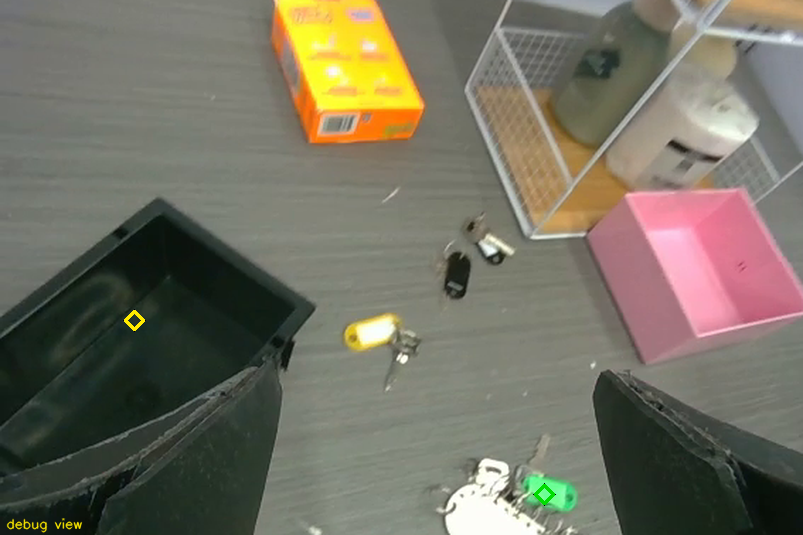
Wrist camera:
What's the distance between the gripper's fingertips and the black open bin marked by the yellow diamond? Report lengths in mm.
Looks like 312mm.

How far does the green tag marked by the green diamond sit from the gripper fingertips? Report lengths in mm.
My estimate: 310mm.

